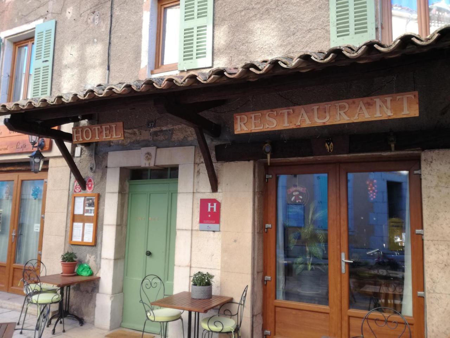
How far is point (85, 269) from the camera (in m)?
5.516
